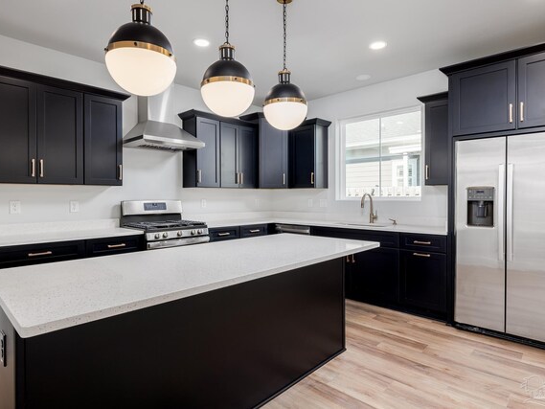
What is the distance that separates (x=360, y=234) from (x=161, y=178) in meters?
2.50

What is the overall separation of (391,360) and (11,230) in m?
3.44

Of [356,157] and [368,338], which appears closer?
[368,338]

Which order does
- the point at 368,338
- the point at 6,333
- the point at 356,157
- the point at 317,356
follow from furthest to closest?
1. the point at 356,157
2. the point at 368,338
3. the point at 317,356
4. the point at 6,333

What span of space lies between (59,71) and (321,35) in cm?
260

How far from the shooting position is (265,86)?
179 inches

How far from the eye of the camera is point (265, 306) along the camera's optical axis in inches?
79.0

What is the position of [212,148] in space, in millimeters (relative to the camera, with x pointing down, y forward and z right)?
(-711, 4359, -773)

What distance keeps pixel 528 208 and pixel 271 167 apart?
3036 millimetres

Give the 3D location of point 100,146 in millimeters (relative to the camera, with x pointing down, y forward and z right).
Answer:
(-581, 3377, -1715)

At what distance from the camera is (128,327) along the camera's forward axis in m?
1.40

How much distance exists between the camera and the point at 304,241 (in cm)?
261

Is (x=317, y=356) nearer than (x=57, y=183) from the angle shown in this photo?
Yes

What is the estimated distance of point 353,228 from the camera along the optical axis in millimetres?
3961

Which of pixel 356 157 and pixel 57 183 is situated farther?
pixel 356 157

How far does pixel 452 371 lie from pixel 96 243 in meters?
3.05

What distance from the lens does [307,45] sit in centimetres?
329

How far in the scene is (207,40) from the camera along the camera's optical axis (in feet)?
10.4

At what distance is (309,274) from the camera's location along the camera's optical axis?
7.61 feet

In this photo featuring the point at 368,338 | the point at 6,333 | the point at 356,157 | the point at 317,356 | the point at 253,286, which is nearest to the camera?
the point at 6,333

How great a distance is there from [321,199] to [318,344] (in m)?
2.84

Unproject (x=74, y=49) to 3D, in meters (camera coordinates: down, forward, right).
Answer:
(-1.52, 3.33, -1.95)

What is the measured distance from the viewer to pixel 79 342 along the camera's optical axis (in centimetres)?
126
